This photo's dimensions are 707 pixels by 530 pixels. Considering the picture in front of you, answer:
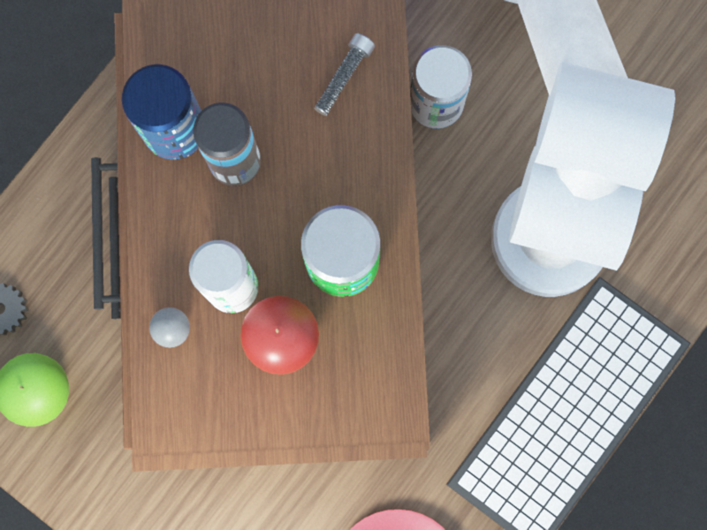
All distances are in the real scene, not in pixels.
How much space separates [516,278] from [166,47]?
474 millimetres

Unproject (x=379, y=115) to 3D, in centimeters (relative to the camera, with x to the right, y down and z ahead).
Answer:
(2.7, -15.5, 132.8)

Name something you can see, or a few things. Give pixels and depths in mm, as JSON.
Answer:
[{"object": "ball", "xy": [169, 327], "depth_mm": 1258}, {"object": "bolt", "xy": [345, 71], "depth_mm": 1317}]

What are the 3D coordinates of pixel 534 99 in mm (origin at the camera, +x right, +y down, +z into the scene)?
(217, -199, 1541)

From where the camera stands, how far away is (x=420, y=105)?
1.47m

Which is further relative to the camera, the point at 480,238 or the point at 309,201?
the point at 480,238

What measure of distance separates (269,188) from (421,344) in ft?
0.73

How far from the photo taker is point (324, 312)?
4.260 ft

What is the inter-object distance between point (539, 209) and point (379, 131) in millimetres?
186

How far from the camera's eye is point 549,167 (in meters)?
1.28

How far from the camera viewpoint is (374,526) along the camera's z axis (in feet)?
4.77

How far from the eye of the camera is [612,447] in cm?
146.5

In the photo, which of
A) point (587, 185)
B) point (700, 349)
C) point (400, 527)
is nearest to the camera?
point (587, 185)

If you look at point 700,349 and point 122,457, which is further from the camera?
point 700,349

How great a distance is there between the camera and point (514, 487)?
1459 mm

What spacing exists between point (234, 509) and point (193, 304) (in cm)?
29.7

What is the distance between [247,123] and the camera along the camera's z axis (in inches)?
46.96

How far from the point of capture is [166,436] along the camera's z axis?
1.28m
